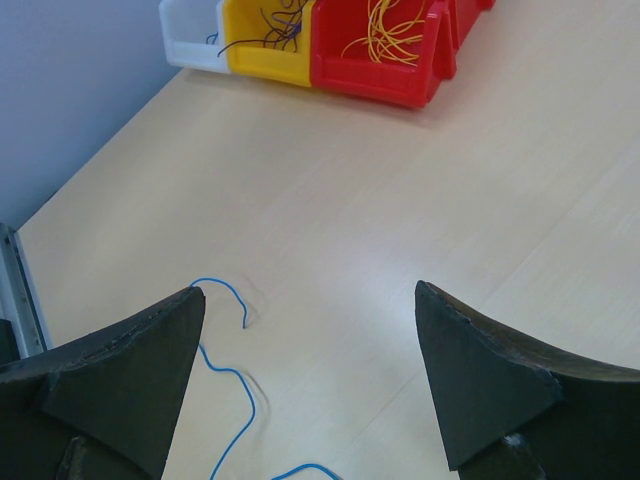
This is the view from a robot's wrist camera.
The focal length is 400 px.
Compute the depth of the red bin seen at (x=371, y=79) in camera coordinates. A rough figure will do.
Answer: 35cm
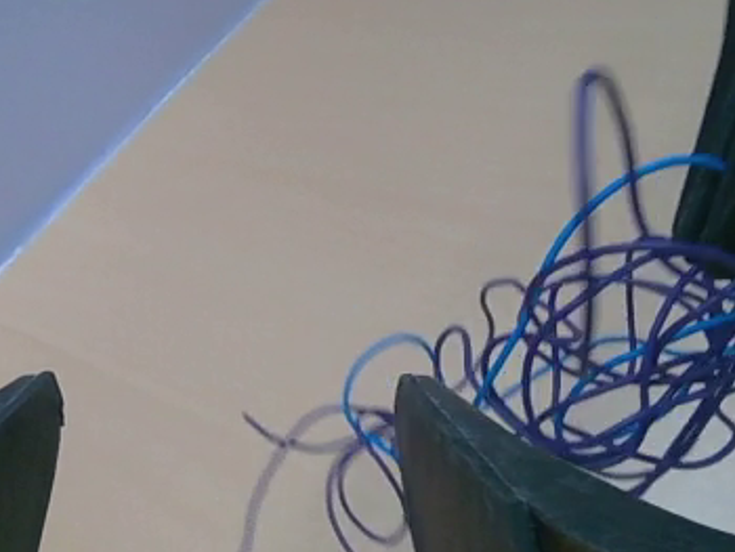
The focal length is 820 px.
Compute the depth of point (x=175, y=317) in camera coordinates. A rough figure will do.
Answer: 54cm
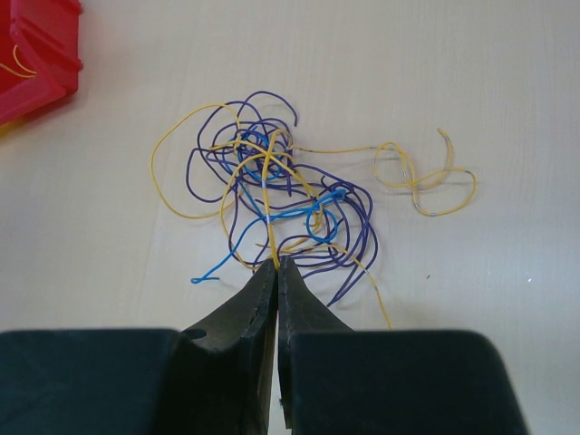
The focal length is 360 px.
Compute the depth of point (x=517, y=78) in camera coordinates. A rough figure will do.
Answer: 25cm
